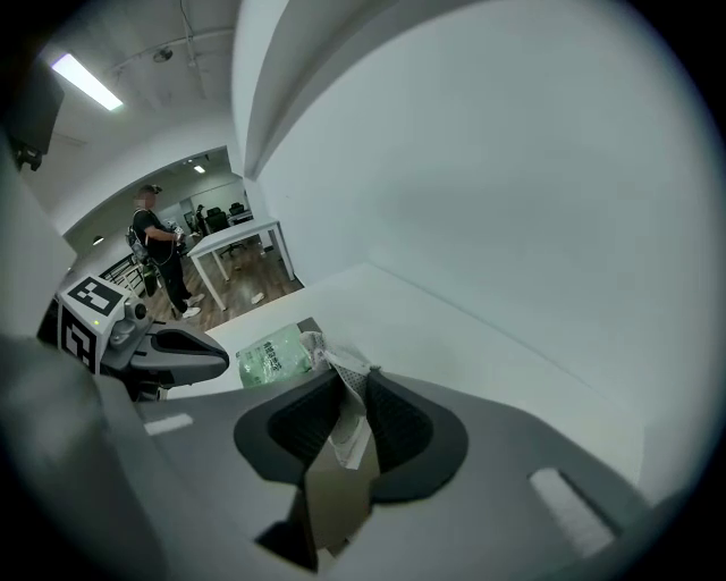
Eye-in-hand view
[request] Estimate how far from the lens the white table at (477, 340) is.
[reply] roughly 253 mm
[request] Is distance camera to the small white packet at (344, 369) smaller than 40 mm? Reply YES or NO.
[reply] NO
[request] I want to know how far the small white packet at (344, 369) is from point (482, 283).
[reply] roughly 287 mm
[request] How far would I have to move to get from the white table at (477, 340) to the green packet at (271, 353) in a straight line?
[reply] roughly 318 mm
